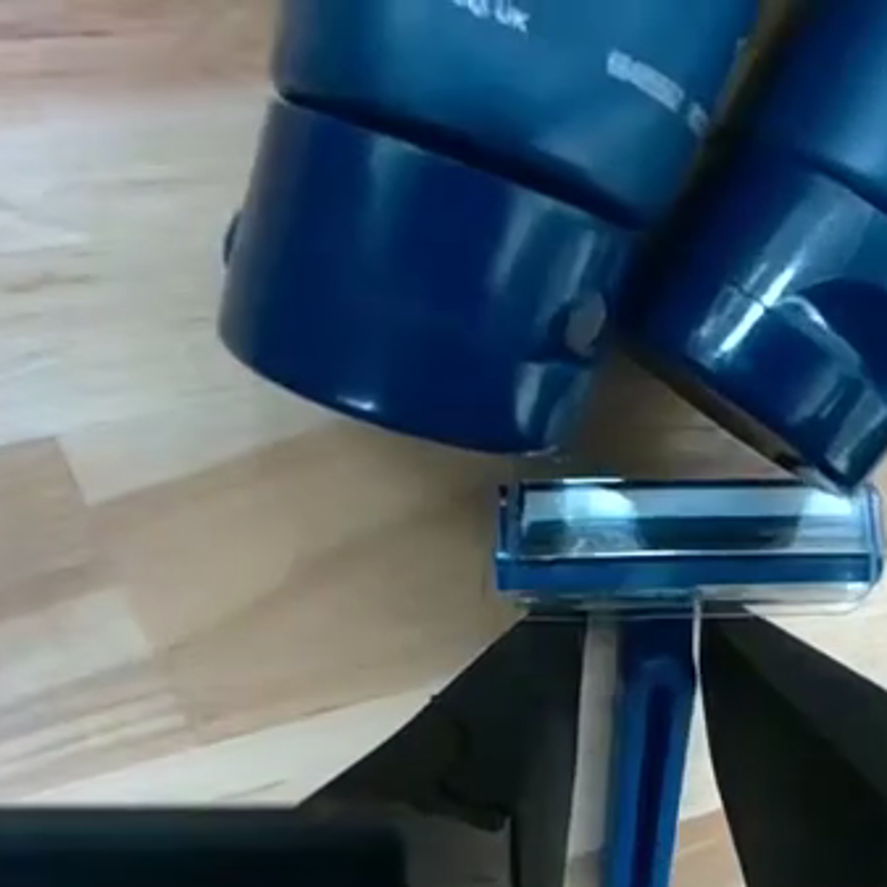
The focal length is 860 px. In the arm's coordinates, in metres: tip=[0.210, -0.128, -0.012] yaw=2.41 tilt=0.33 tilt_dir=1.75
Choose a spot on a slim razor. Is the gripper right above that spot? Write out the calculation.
Slim razor: pixel (680, 567)
Where the gripper would land: (638, 631)
Error right in the picture ≈ -0.002 m
Error up in the picture ≈ 0.023 m
Picture right, in the arm's axes = (cos(yaw), sin(yaw)) = (cos(2.41), sin(2.41)) = (-0.744, 0.668)
Picture up, in the arm's axes = (-sin(yaw), cos(yaw)) = (-0.668, -0.744)
Move = error right × picture right + error up × picture up = -0.002 × (-0.744, 0.668) + 0.023 × (-0.668, -0.744) = (-0.014, -0.018) m
Target = tip + move = (0.210, -0.128) + (-0.014, -0.018) = (0.196, -0.146) m
Distance to move = √((-0.014)² + (-0.018)²) = 0.023 m
Lined up (within 0.02 m)? 0.023 ≥ 0.02, so no
